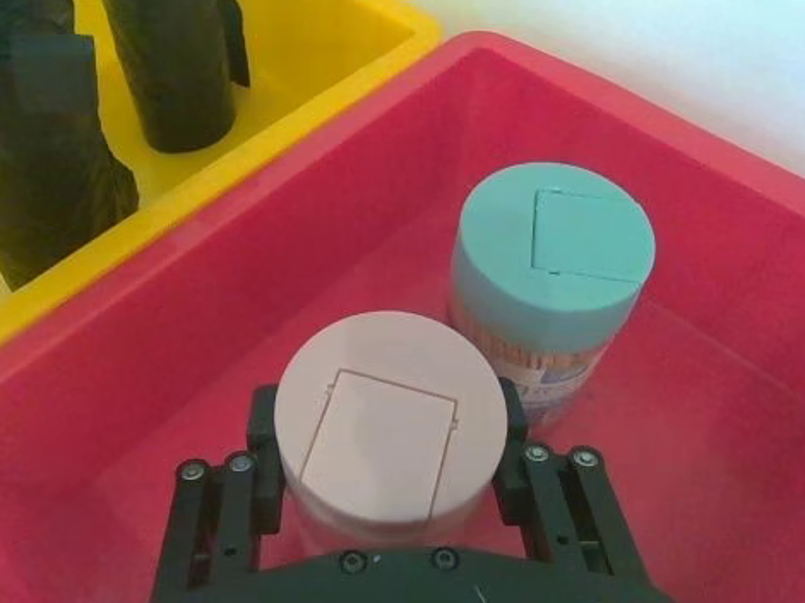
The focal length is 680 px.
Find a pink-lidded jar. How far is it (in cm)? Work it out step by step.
Pixel: (391, 420)
Endpoints: (275, 437), (506, 406)
Size in pixels = √((506 - 275)² + (437 - 406)²) = 233 px
Real size ≈ 5.0 cm
Depth = focal length · real size / size in pixels = 680 · 5.0 / 233 = 14.6 cm
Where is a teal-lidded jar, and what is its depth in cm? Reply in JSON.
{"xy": [550, 273], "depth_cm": 16.3}
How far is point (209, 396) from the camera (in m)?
0.231
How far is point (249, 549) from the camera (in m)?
0.126
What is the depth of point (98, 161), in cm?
21.8
